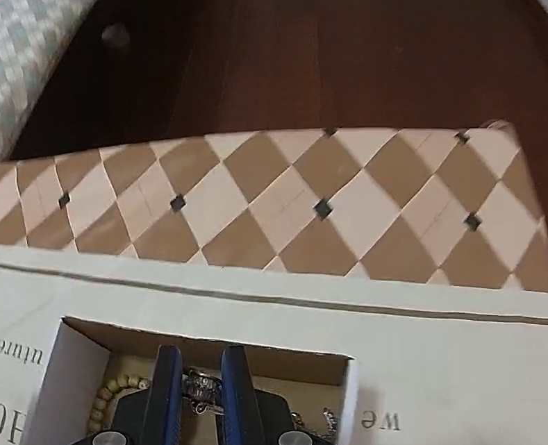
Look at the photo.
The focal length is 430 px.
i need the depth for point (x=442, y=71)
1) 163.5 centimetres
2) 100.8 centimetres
2)
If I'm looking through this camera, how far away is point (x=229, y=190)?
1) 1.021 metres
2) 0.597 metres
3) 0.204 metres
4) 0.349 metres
4)
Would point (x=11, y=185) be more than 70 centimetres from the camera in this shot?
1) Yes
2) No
2)
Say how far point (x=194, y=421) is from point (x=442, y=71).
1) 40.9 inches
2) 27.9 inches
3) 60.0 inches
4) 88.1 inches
1)
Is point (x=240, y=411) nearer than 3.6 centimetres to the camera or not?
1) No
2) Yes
1)
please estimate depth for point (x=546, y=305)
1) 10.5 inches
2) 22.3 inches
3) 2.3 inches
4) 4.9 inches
1)
